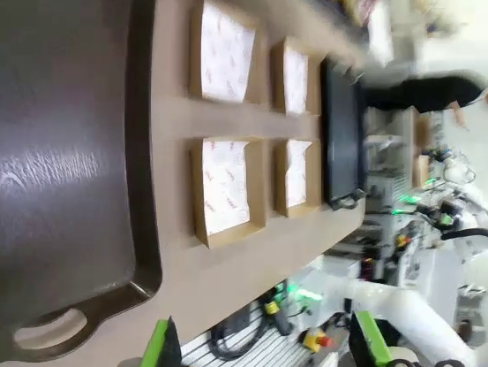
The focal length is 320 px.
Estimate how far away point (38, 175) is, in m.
0.24
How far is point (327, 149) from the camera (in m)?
0.73
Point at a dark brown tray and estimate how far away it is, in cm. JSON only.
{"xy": [77, 239], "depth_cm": 27.9}
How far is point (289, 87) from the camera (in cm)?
57.6
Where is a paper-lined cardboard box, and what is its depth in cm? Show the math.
Position in the image: (298, 194)
Edge pixels: (297, 140), (298, 216)
Apparent span = √((298 − 297)² + (216 − 140)²) = 76 px
True span ≈ 15.2 cm
Distance = focal length × true span ÷ apparent span = 320 × 15.2 ÷ 76 = 64.0 cm
